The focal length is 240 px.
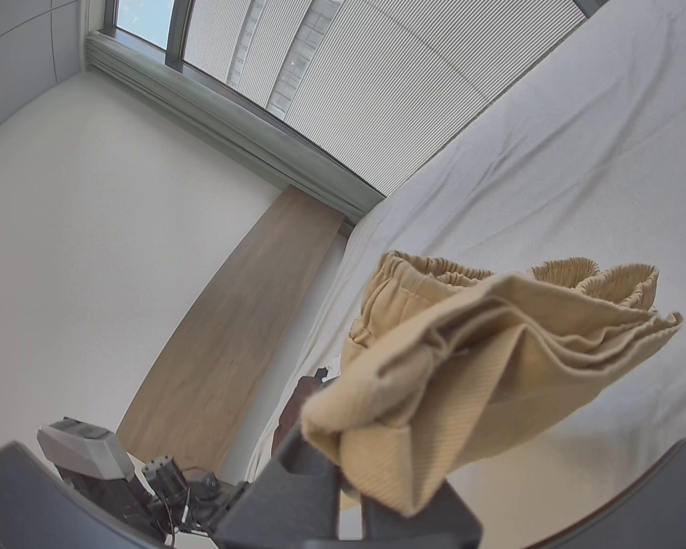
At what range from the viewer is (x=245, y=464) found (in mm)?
756

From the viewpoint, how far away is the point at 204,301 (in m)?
0.938

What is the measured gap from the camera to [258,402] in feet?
2.873

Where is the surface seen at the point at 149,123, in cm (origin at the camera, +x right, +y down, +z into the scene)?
(-119.3, -88.9, 106.7)

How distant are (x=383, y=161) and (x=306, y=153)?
407mm

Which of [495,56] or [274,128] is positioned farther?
[274,128]

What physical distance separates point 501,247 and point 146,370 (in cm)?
116.7

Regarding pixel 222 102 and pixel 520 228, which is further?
pixel 222 102

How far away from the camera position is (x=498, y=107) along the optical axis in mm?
621

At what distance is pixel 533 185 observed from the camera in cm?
35.4

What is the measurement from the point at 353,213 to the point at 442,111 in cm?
72.5

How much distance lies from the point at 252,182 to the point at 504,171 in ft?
4.193

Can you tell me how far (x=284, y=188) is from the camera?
53.99 inches

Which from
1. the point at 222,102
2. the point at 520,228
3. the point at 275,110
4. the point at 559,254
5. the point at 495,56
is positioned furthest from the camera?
the point at 275,110

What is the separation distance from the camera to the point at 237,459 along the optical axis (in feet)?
2.476

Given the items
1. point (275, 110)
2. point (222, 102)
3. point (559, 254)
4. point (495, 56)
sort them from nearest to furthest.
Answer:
point (559, 254) < point (495, 56) < point (222, 102) < point (275, 110)

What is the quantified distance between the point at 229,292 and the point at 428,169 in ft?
3.243

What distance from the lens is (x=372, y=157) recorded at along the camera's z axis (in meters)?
1.188

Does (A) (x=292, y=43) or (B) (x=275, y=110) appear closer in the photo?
(A) (x=292, y=43)

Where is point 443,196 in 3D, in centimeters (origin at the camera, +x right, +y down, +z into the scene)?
(29.9, -22.9, 66.6)

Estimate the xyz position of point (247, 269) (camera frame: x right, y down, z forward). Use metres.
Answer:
(-0.434, -0.020, 1.070)

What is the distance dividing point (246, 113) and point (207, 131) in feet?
0.966

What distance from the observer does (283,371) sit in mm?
967
